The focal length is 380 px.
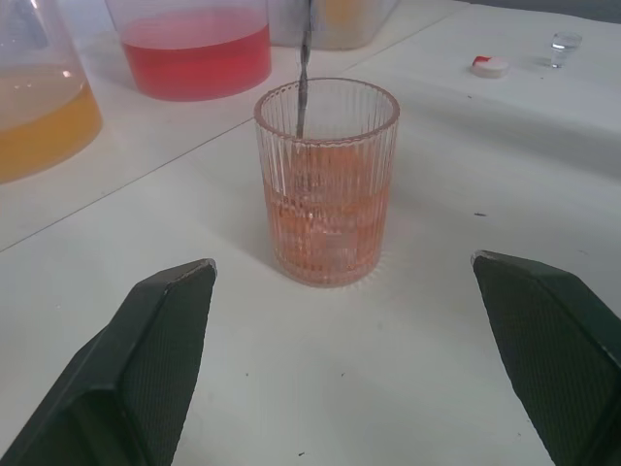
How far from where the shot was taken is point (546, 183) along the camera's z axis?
0.283 m

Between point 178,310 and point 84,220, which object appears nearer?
point 178,310

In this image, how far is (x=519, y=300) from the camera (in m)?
0.081

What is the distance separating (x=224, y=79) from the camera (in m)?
0.401

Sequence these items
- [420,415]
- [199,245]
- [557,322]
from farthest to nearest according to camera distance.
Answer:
1. [199,245]
2. [420,415]
3. [557,322]

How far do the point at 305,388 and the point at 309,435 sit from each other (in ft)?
0.069

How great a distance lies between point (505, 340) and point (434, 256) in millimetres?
151

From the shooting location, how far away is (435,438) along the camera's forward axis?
0.158 m

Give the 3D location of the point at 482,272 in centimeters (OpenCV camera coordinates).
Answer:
(4.3, 1.1, 9.7)

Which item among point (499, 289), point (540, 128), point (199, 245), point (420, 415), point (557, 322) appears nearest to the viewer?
point (557, 322)

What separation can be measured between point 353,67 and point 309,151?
350mm

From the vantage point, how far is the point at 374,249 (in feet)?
0.713

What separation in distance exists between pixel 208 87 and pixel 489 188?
11.46 inches

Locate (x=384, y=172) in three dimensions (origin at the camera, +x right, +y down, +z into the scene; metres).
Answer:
(0.035, -0.028, 0.187)

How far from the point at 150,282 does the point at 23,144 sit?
0.319m

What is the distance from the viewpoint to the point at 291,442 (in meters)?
0.161

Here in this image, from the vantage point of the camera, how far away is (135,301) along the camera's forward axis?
7.2cm

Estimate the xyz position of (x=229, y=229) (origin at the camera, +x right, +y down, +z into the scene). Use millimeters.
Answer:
(-57, 0, 264)

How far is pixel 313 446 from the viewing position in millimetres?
159

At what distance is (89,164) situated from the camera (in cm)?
34.1

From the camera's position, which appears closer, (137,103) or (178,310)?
(178,310)

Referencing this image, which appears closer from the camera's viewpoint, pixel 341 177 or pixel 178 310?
pixel 178 310

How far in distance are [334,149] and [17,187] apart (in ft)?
0.975
